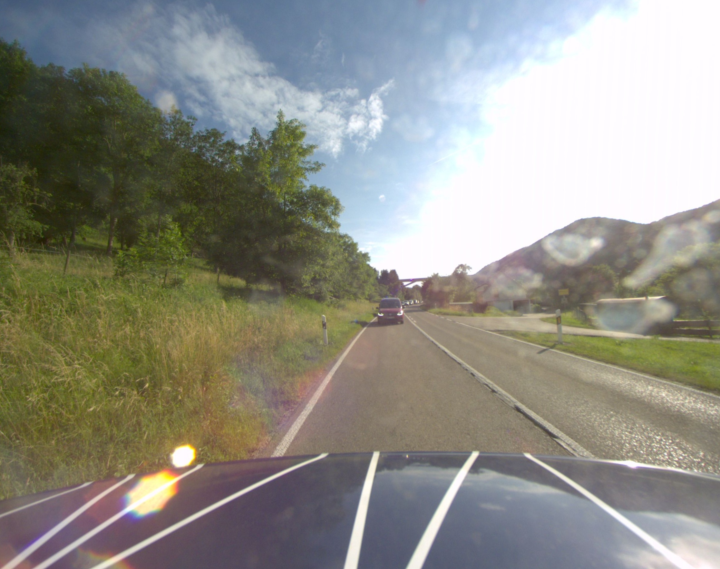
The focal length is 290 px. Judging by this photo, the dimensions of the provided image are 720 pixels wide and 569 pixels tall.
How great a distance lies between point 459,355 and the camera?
8.46 metres

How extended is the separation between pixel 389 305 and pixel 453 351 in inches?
523

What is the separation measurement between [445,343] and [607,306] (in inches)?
622

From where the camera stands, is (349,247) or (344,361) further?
(349,247)

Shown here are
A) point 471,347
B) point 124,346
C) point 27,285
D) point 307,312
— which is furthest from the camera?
point 307,312

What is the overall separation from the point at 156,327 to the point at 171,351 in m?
2.14

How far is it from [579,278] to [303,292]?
5379 cm

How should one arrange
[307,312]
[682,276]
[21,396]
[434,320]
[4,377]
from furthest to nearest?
[682,276] → [434,320] → [307,312] → [4,377] → [21,396]

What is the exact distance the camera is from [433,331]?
1490 cm

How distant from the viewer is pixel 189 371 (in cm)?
537

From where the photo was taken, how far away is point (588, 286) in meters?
50.4

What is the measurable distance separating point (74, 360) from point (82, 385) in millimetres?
1399

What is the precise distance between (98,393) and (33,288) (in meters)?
4.27

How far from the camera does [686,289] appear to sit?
1265 inches

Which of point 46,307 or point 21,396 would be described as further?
point 46,307

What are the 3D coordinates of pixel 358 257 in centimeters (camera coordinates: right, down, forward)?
(-5, -459, 5121)

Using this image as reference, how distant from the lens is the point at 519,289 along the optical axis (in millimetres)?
57379

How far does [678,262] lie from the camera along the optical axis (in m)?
33.5

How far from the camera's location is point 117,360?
5.22m

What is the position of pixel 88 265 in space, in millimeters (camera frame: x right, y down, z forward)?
(-23006, -1537, 26598)

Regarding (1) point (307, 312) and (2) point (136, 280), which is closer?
(2) point (136, 280)

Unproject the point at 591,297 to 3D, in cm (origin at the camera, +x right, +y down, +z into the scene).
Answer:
(4292, 242, 5182)

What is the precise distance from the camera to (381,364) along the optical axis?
7618 mm
